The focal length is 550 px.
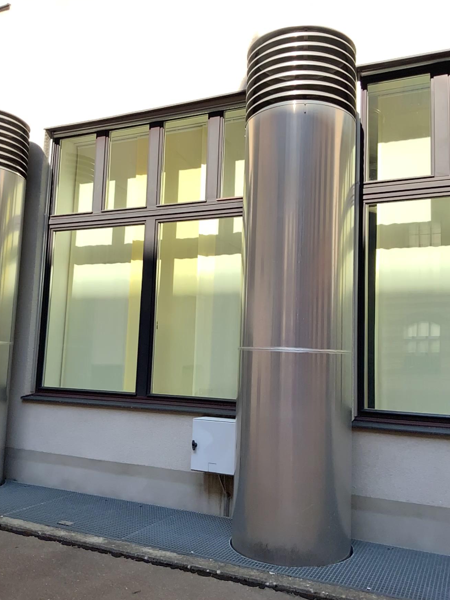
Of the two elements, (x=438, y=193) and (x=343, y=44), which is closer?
(x=343, y=44)

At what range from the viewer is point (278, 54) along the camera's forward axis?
12.6ft

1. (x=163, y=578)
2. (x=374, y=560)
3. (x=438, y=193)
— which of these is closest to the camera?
(x=163, y=578)

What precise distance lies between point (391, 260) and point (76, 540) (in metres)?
3.27

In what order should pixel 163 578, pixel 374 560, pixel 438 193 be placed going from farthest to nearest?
pixel 438 193
pixel 374 560
pixel 163 578

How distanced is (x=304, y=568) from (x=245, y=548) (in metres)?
0.39

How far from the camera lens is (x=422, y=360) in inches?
176

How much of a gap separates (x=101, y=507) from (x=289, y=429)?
199cm

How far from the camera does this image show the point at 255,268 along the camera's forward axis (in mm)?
3623

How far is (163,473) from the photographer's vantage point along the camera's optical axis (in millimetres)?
4731

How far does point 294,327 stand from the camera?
3.52m

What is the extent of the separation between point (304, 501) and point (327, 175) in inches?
81.8

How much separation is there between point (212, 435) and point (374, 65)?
3191mm

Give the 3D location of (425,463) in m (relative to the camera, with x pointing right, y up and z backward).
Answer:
(1.41, -1.15, -3.88)

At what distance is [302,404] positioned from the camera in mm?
3467

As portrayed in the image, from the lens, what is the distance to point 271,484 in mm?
3446

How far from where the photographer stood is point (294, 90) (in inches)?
147

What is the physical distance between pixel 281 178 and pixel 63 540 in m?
2.82

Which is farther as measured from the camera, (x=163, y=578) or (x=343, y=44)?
(x=343, y=44)

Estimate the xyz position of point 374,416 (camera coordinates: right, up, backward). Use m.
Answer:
(1.12, -0.88, -4.13)

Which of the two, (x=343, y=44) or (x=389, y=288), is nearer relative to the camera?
(x=343, y=44)

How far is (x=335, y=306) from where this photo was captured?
3600 mm

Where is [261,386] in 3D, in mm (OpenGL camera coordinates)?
(233, -556, -3547)
